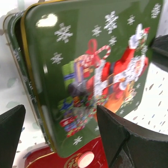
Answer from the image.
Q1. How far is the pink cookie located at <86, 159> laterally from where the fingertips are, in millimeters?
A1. right 51 mm

